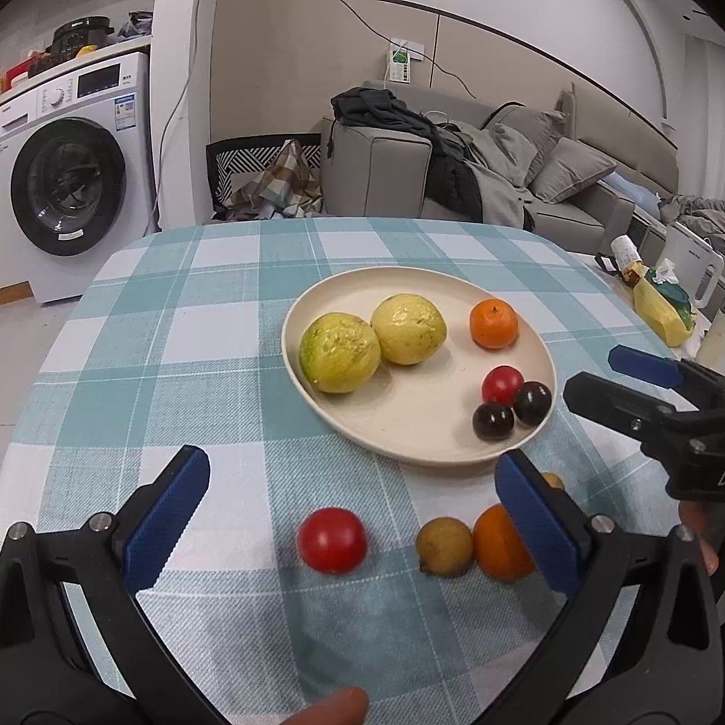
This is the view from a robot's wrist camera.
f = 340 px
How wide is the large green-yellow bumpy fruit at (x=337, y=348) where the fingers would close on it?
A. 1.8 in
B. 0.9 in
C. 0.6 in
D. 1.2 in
A
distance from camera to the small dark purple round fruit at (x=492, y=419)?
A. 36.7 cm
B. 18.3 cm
B
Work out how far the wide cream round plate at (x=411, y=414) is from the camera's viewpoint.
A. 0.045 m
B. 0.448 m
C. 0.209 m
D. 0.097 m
C
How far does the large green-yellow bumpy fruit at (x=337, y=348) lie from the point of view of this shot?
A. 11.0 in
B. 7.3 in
B
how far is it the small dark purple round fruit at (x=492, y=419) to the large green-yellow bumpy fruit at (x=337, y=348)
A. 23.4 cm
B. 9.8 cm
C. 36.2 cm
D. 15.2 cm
B
